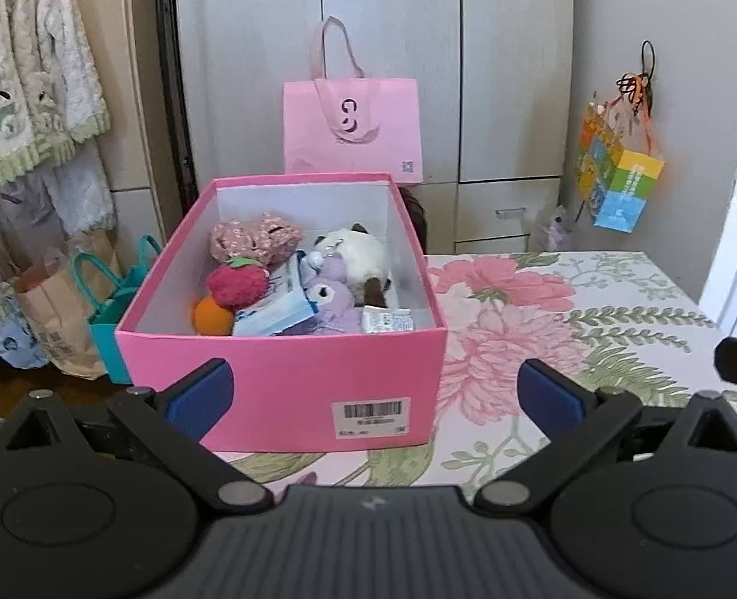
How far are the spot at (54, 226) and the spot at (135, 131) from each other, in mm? 424 mm
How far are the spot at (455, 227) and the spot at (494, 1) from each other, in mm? 653 mm
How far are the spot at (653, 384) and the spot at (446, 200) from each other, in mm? 953 mm
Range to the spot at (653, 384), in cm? 34.8 cm
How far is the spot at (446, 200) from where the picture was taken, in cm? 123.0 cm
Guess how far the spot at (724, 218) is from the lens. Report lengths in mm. 628 mm
